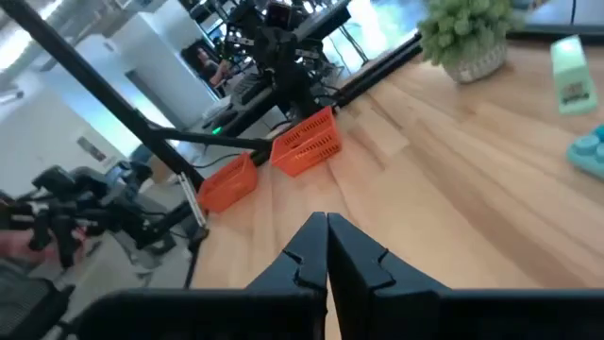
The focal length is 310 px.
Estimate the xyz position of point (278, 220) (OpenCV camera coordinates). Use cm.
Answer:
(-3.9, 8.6, 55.3)

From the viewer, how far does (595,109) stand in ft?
1.082

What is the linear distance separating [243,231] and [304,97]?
0.354 meters

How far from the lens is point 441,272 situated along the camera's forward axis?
0.981 ft

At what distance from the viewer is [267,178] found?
72.6 cm

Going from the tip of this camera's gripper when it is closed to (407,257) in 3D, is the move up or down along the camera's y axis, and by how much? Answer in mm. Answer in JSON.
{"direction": "down", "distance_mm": 75}

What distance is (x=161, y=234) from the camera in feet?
2.919

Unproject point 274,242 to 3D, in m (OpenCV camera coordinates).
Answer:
(-0.044, 0.116, 0.512)

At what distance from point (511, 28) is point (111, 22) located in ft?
18.167

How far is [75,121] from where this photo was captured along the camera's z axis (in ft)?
14.884

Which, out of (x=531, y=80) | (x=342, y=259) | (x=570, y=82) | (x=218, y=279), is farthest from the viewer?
(x=218, y=279)

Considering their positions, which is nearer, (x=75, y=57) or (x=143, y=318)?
(x=143, y=318)

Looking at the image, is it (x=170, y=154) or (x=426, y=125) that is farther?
(x=170, y=154)

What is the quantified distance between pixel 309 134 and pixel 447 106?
0.965 ft

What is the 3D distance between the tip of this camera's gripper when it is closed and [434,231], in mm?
272

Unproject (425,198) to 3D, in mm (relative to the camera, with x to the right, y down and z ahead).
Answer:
(156, 33, 382)

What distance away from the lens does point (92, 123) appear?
4586 mm

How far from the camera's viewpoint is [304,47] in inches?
23.24

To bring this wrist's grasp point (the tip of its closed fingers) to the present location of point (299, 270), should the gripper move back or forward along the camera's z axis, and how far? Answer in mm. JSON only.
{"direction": "back", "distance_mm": 45}

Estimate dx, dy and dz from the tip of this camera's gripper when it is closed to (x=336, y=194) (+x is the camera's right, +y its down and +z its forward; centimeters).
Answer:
(4.9, 1.7, 39.6)

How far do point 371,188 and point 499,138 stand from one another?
17.8 cm

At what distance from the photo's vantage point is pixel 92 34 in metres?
4.580

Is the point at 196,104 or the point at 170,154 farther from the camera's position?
the point at 196,104

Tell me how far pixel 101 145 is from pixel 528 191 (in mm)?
5581

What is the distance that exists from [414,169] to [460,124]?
0.328 feet

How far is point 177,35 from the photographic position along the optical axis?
480.0 centimetres

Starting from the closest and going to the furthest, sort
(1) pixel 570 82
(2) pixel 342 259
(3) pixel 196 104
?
(2) pixel 342 259, (1) pixel 570 82, (3) pixel 196 104
